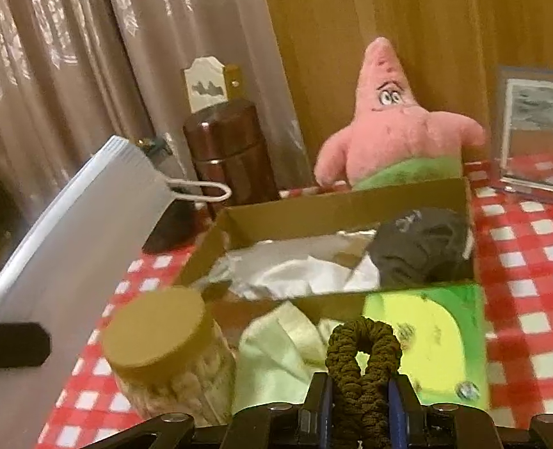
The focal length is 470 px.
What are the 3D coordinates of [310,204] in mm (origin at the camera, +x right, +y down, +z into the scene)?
(44, -26, 632)

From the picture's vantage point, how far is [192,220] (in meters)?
0.77

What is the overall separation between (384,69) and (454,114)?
0.12 metres

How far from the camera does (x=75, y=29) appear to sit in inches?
63.82

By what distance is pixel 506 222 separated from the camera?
1.805ft

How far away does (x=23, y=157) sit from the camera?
1.99 metres

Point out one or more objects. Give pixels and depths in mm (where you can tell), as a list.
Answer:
- dark-olive knitted hair scrunchie (361, 373)
- open brown cardboard box (336, 213): 628 mm

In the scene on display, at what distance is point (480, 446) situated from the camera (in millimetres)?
70

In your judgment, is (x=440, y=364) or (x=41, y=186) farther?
(x=41, y=186)

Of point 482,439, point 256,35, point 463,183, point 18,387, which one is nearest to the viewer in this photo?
point 482,439

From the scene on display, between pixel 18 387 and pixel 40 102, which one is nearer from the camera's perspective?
pixel 18 387

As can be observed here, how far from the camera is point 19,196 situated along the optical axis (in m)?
2.14

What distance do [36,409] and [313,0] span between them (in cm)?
64.2

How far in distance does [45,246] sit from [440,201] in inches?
19.18

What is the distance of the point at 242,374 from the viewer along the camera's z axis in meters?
0.36

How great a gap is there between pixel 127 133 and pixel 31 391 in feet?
5.53

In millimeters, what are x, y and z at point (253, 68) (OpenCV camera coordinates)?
(-93, -535, 1589)

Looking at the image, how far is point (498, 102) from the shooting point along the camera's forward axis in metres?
0.58
